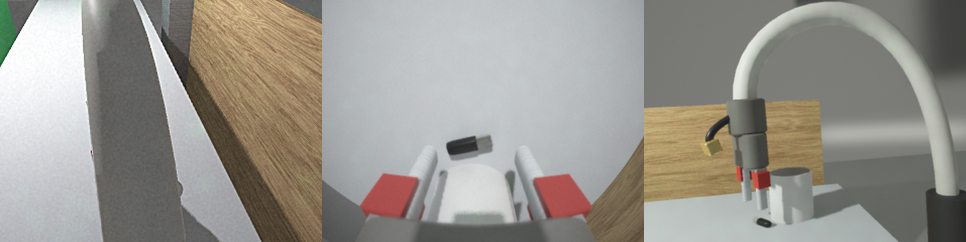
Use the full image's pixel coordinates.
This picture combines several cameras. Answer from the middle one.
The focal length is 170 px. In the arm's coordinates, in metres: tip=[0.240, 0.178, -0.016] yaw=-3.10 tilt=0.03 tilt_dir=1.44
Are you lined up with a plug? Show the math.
Plug: at (469, 144)
Going straight down, the gripper lands at: (476, 133)
Gap right in the image ≈ -0.006 m
Gap up in the image ≈ -0.006 m
Image right, in the arm's axes = (cos(yaw), sin(yaw)) = (cos(-3.10), sin(-3.10)) = (-0.999, -0.042)
Image up, in the arm's axes = (-sin(yaw), cos(yaw)) = (0.042, -0.999)
Move = gap right × image right + gap up × image up = -0.006 × (-0.999, -0.042) + (-0.006) × (0.042, -0.999) = (0.006, 0.006) m
Goal = tip + move = (0.240, 0.178) + (0.006, 0.006) = (0.246, 0.184) m
Distance to move = √(0.006² + 0.006²) = 0.008 m
Lined up (within 0.02 m)? 0.008 < 0.02, so yes
